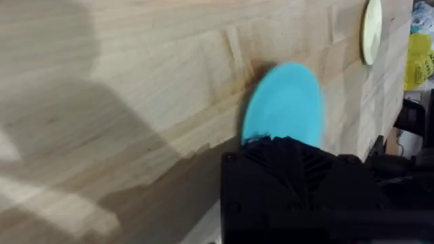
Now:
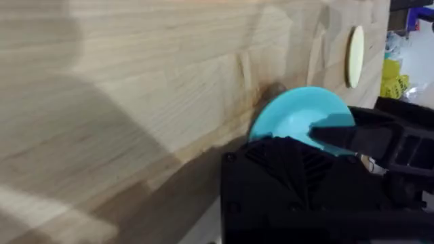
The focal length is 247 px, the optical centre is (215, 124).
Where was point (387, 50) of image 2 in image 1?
[416, 23]
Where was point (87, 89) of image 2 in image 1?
[50, 70]
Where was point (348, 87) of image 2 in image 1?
[363, 64]
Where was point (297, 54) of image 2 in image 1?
[297, 29]
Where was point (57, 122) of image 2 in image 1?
[20, 104]
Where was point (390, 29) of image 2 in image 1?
[419, 0]
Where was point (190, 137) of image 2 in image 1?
[174, 119]
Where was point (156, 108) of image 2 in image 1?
[132, 89]
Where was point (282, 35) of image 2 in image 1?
[277, 9]
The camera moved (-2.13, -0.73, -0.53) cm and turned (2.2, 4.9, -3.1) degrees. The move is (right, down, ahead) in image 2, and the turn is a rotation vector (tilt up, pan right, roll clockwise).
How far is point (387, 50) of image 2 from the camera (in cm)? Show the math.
Match in image 1: (416, 23)
Lens distortion: small
Without the rotation = (416, 23) rotated by (-2.2, -4.9, 3.1) degrees = (385, 49)
Disparity in x = 385 - 387 = -2 px, too small to triangulate
Estimated depth ~ 194.3 cm
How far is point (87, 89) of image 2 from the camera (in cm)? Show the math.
Match in image 1: (50, 70)
Lens distortion: small
Without the rotation = (50, 70) rotated by (-2.2, -4.9, 3.1) degrees = (22, 67)
Disparity in x = 22 - 87 = -65 px
Pixels from centre = 22 - 215 = -193 px
Depth = (focal length * move right - pixels from centre * move ahead) / disparity = (247 * (-2.13) - (-193) * (-0.53)) / (-65) = (-526.11 - 102.29) / (-65) = -628.4 / (-65) = 9.7 cm
